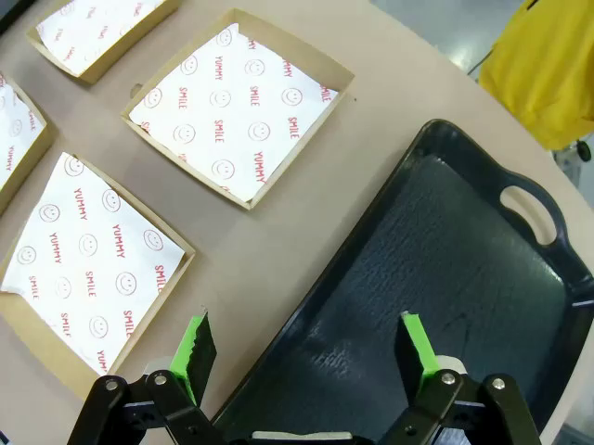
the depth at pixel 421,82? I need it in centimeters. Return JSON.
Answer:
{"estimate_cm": 30.1}
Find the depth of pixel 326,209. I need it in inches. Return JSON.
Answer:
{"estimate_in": 10.4}
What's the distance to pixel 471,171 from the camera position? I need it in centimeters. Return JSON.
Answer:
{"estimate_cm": 27.9}
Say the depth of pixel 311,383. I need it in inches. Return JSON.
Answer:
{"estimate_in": 9.2}
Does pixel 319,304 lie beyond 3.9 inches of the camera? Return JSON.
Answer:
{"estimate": true}
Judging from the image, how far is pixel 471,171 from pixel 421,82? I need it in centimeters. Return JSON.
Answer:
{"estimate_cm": 10.4}
